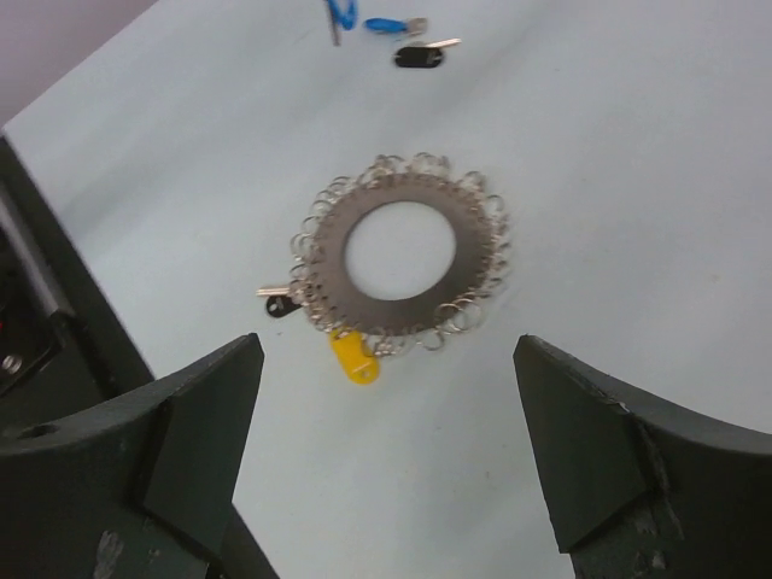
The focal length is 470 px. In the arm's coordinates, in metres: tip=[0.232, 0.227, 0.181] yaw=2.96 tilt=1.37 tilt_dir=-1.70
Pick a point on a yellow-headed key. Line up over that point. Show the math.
Yellow-headed key: at (352, 358)
Where the gripper would land: (459, 438)
Gap right in the picture ≈ -0.069 m
Gap up in the picture ≈ 0.056 m
Picture right, in the arm's axes = (cos(yaw), sin(yaw)) = (cos(2.96), sin(2.96)) = (-0.984, 0.181)
Picture up, in the arm's axes = (-sin(yaw), cos(yaw)) = (-0.181, -0.984)
Move = gap right · picture right + gap up · picture up = -0.069 · (-0.984, 0.181) + 0.056 · (-0.181, -0.984) = (0.058, -0.068) m
Goal = tip + move = (0.232, 0.227) + (0.058, -0.068) = (0.290, 0.159) m
Distance to move = √(0.058² + (-0.068)²) = 0.089 m
Lined up to begin with (within 0.02 m)? 0.089 ≥ 0.02, so no
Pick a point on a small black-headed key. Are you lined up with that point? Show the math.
Small black-headed key: at (280, 302)
Where the gripper would land: (459, 438)
Gap right in the picture ≈ -0.130 m
Gap up in the picture ≈ 0.107 m
Picture right, in the arm's axes = (cos(yaw), sin(yaw)) = (cos(2.96), sin(2.96)) = (-0.984, 0.181)
Picture up, in the arm's axes = (-sin(yaw), cos(yaw)) = (-0.181, -0.984)
Move = gap right · picture right + gap up · picture up = -0.130 · (-0.984, 0.181) + 0.107 · (-0.181, -0.984) = (0.109, -0.129) m
Goal = tip + move = (0.232, 0.227) + (0.109, -0.129) = (0.341, 0.098) m
Distance to move = √(0.109² + (-0.129)²) = 0.169 m
Lined up (within 0.02 m)? 0.169 ≥ 0.02, so no
